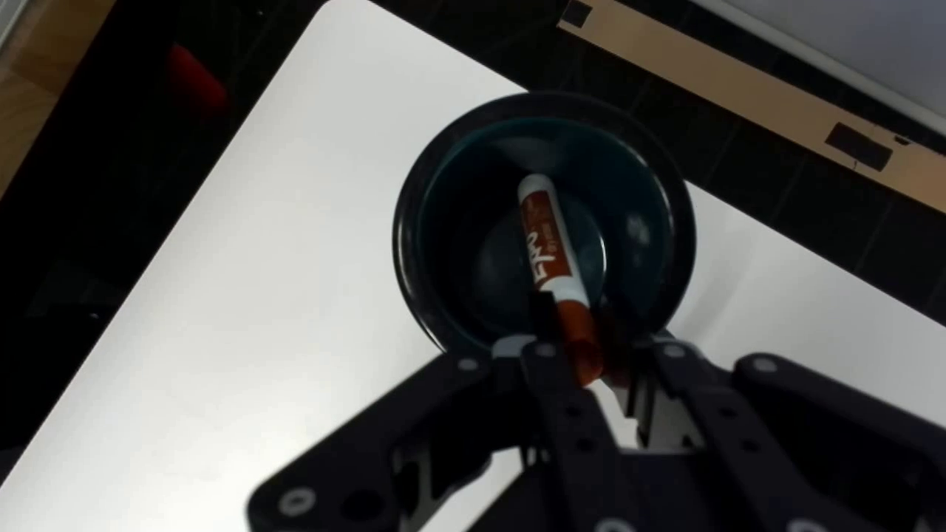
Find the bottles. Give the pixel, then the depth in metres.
I can't see the bottles here.
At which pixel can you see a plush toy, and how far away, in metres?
I can't answer that: there isn't a plush toy in the photo.
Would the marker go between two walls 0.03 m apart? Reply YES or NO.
YES
